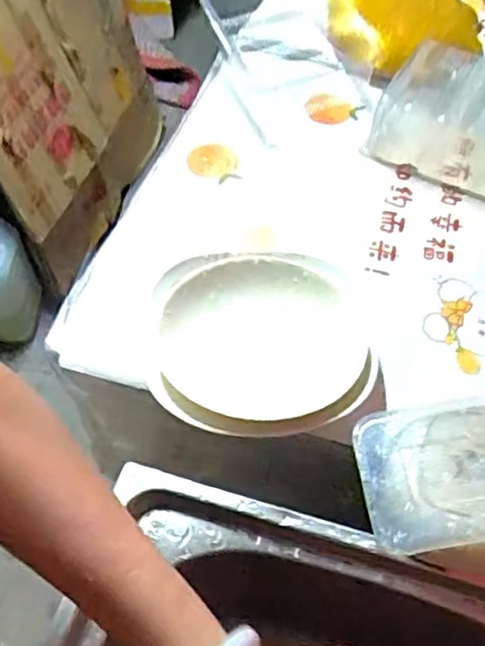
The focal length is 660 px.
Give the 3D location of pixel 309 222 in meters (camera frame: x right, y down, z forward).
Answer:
(0.071, -0.092, 0.700)

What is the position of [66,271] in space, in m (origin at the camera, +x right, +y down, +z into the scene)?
(-0.364, -0.087, 1.468)

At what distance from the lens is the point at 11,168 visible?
1.376 meters

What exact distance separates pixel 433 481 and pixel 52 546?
26.2 centimetres

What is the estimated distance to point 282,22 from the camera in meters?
0.846

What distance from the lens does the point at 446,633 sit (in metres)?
0.433

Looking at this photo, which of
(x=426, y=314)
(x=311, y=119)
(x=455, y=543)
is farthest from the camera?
(x=311, y=119)

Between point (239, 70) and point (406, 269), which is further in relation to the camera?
point (239, 70)

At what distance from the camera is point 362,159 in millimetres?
761

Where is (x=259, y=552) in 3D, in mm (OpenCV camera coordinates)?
(13, 173, 462)

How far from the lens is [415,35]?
89.8 cm

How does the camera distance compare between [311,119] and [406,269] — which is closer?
[406,269]

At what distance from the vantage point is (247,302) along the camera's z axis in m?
0.601

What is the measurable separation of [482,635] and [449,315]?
29.7 centimetres

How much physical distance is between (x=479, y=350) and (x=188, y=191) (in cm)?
33.7

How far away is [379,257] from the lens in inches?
25.98

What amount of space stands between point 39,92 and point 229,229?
2.946ft

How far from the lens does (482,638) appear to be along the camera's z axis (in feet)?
1.388

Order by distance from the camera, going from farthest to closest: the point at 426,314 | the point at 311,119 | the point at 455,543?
1. the point at 311,119
2. the point at 426,314
3. the point at 455,543

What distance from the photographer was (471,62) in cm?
76.2

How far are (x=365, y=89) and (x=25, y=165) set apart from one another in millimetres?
815

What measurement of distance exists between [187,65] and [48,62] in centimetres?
63.3
